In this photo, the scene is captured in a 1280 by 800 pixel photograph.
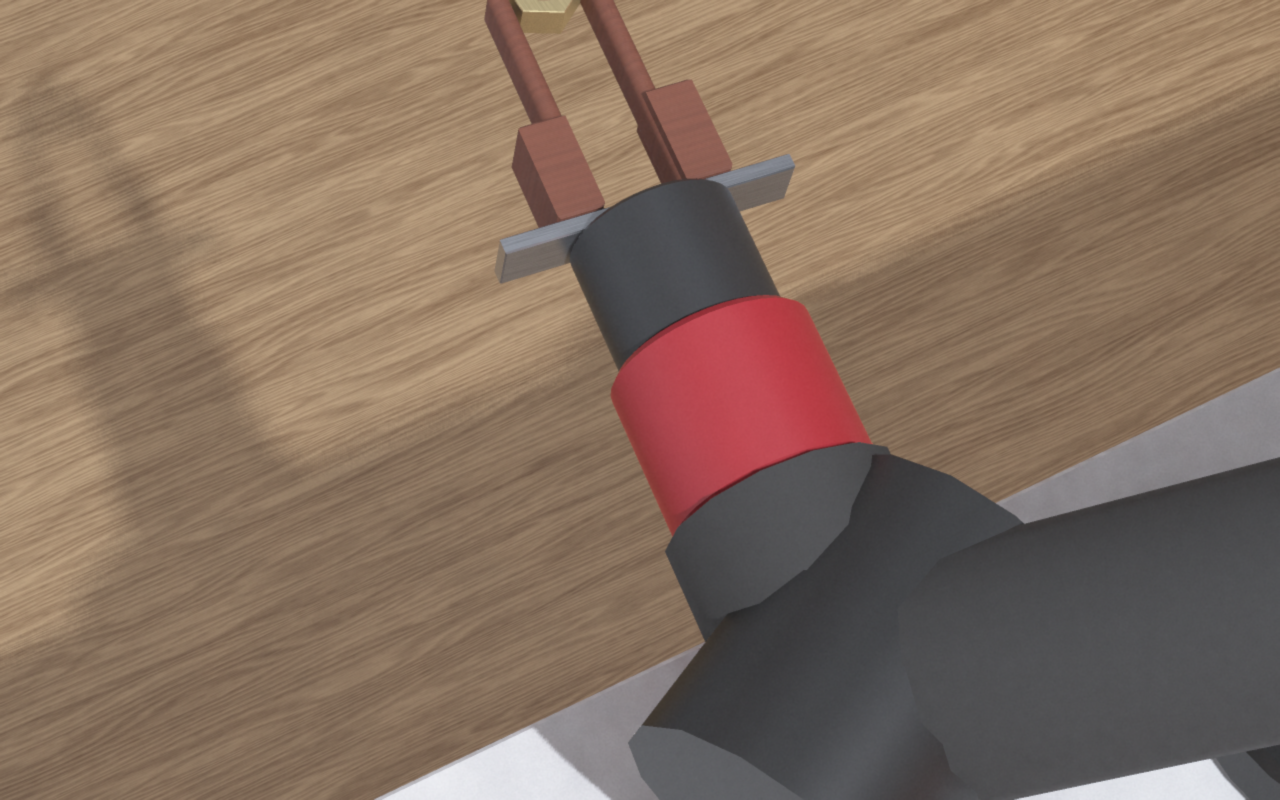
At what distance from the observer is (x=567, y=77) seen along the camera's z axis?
7.216ft

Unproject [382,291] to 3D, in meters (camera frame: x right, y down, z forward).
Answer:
(-0.191, -0.080, 2.111)

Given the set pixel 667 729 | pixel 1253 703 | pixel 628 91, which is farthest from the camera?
pixel 628 91

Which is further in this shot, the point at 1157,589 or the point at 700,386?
the point at 700,386

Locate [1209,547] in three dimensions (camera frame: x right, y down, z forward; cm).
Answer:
(16.1, 4.2, 80.8)

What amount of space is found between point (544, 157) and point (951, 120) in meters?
1.256

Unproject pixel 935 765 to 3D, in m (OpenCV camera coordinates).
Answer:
(0.088, 0.109, 0.850)

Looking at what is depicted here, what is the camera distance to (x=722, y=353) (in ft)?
2.985

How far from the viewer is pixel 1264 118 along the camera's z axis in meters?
2.178

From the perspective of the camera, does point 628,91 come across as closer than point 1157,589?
No

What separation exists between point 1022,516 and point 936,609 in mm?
191

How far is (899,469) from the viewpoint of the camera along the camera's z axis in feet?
2.920

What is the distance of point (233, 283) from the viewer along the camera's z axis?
2.115 metres

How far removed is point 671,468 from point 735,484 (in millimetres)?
25

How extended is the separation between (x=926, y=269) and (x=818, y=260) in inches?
3.16

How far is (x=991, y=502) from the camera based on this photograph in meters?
0.876

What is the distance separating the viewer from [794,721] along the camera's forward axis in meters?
0.843

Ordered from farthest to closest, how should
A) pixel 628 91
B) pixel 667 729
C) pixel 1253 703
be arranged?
pixel 628 91 → pixel 667 729 → pixel 1253 703

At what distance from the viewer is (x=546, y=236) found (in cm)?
94.8

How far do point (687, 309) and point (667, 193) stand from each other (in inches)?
1.68

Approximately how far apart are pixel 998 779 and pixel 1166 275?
51.42 inches

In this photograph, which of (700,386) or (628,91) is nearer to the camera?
(700,386)

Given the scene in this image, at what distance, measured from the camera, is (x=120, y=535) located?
2.018 meters
